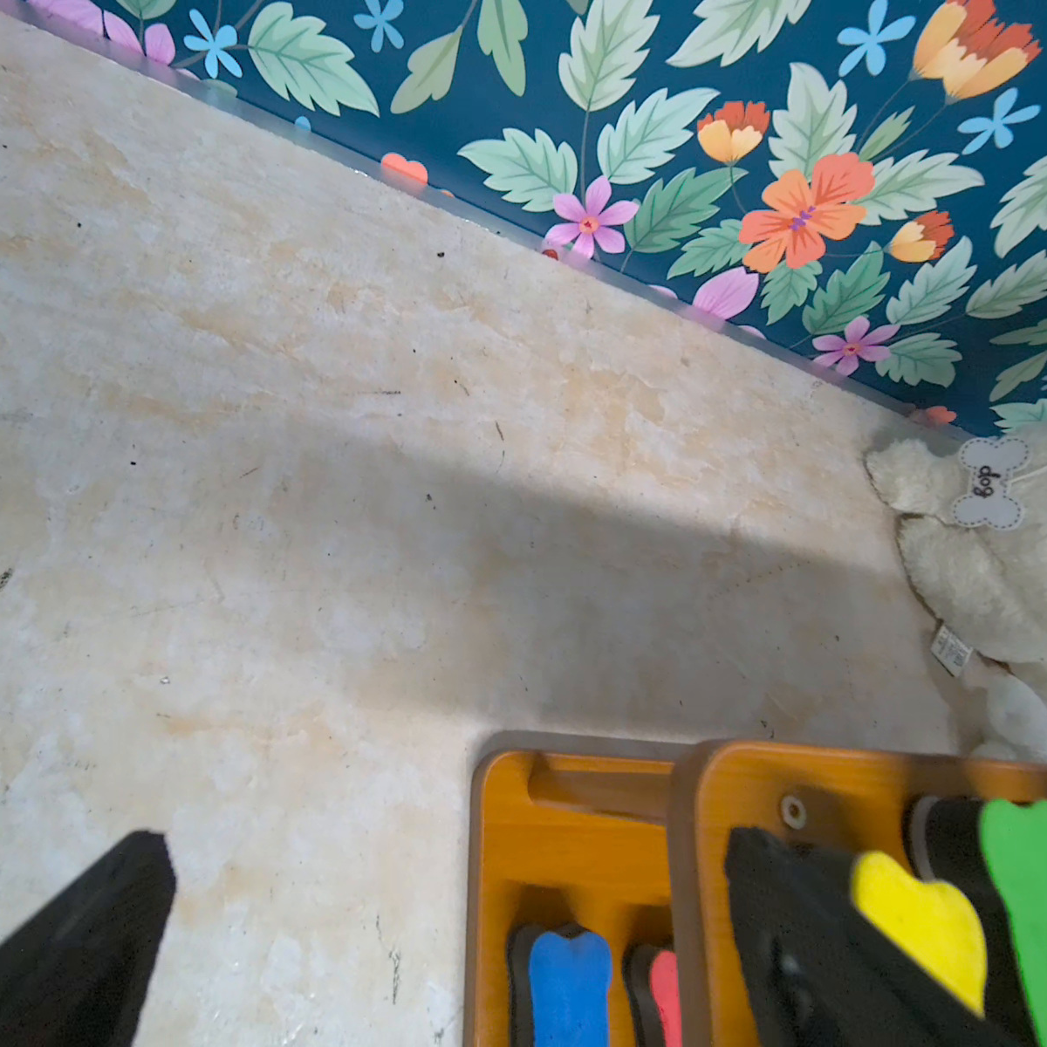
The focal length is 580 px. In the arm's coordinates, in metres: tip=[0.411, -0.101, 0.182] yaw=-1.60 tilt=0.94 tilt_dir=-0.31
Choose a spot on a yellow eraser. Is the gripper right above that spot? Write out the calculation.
Yellow eraser: pixel (919, 914)
Going straight down, the gripper lands at: (313, 826)
Error right in the image ≈ 0.109 m
Error up in the image ≈ -0.014 m
Image right, in the arm's axes = (cos(yaw), sin(yaw)) = (cos(-1.60), sin(-1.60)) = (-0.029, -1.000)
Image up, in the arm's axes = (-sin(yaw), cos(yaw)) = (1.000, -0.029)
Move = error right * image right + error up * image up = 0.109 * (-0.029, -1.000) + (-0.014) * (1.000, -0.029) = (-0.017, -0.109) m
Target = tip + move = (0.411, -0.101) + (-0.017, -0.109) = (0.394, -0.210) m
Distance to move = sqrt((-0.017)^2 + (-0.109)^2) = 0.110 m
Lined up (within 0.02 m)? 0.110 >= 0.02, so no
